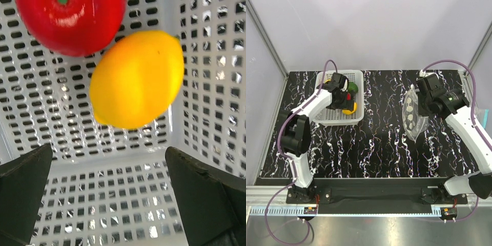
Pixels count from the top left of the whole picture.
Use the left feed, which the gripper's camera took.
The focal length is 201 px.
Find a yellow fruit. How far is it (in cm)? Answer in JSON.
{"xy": [137, 78], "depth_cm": 14.1}
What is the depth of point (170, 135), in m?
0.224
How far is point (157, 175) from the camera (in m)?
0.204
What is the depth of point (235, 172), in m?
0.151
